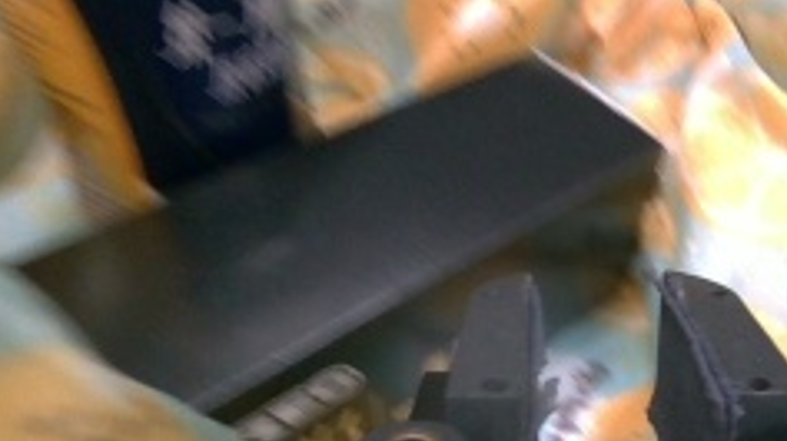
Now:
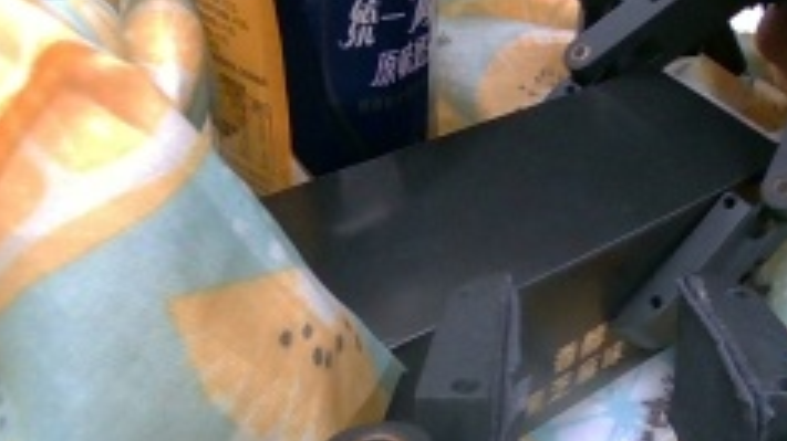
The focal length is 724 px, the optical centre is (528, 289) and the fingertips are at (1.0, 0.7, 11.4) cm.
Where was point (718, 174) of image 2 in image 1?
[588, 161]
